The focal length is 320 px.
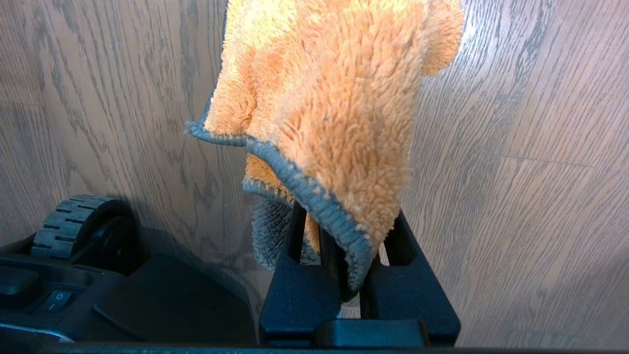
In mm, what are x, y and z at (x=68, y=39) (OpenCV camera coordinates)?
(-316, -172, 404)

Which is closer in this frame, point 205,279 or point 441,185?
point 441,185

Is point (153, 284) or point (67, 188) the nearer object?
point (153, 284)

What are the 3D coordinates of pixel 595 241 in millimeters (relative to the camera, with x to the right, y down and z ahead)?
(424, 104, 468)

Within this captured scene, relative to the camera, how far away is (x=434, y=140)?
425 mm

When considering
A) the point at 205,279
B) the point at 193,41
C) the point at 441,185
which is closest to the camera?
the point at 193,41

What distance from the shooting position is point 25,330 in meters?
0.299

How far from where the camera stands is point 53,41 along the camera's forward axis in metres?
0.406

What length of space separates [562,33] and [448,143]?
6.84 inches

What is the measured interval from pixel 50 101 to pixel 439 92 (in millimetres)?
529

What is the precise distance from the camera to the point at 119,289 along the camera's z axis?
0.380 metres

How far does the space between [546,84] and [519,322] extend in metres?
0.409

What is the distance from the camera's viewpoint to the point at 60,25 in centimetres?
39.7

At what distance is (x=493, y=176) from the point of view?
0.441 meters

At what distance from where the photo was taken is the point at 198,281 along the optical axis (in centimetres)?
51.2

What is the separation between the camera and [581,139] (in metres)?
0.413

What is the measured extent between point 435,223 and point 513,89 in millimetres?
211

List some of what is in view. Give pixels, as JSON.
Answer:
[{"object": "cloth", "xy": [334, 108]}]
